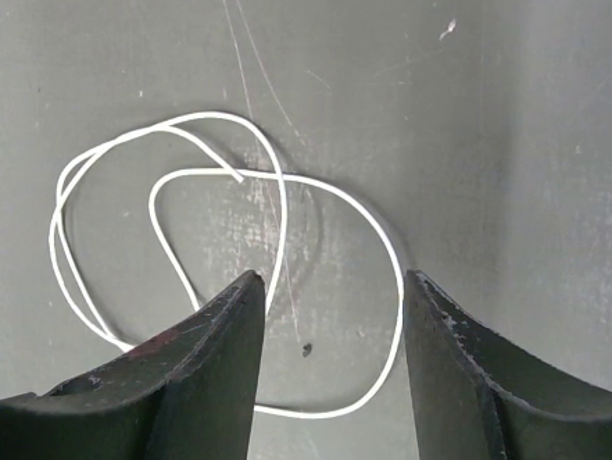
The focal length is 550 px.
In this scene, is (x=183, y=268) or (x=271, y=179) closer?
(x=271, y=179)

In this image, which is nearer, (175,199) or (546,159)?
(546,159)

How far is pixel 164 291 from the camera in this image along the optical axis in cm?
22.7

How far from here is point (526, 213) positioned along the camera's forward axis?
164 millimetres

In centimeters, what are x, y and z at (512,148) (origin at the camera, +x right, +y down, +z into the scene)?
(6.3, -2.5, 16.1)

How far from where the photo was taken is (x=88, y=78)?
0.220 metres

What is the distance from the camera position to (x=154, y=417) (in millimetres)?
62

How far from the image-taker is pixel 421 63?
167 mm

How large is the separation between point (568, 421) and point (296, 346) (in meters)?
0.169

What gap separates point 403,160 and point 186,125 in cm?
8.4

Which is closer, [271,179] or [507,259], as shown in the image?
[507,259]

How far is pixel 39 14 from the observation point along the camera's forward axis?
223mm

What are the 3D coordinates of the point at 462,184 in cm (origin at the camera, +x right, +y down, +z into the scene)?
(5.0, -1.5, 17.0)

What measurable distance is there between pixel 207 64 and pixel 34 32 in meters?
0.084

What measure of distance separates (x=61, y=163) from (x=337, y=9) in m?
0.136

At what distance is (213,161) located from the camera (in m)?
0.205

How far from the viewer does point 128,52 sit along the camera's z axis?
21.0 centimetres
